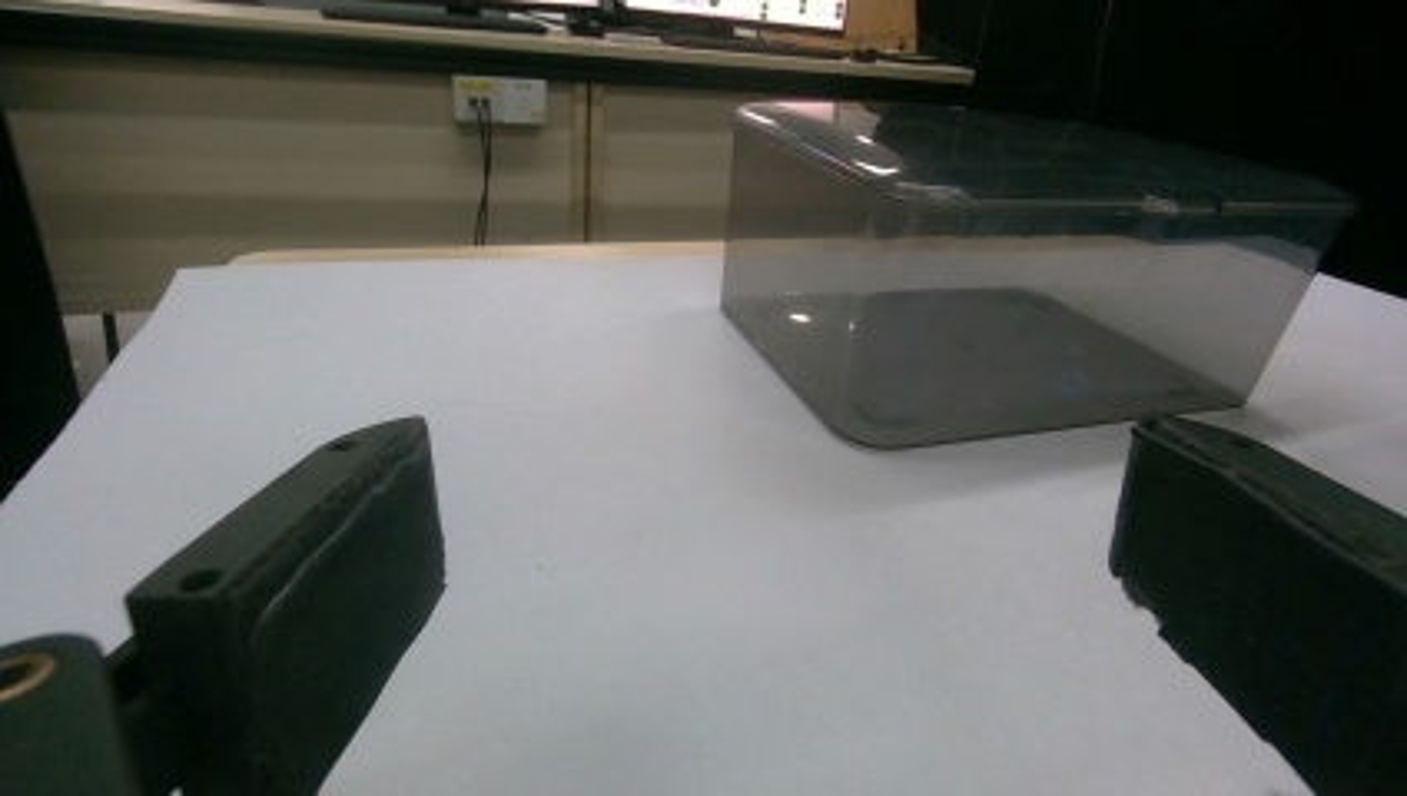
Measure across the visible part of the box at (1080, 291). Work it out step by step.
Physical size ≈ 25.4 cm
Edges: (726, 263), (1295, 308)
Size in the image = sqrt((1295 - 726)^2 + (308 - 263)^2) = 571 px
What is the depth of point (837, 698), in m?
0.176
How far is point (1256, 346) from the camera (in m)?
0.319
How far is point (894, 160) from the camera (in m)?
0.257
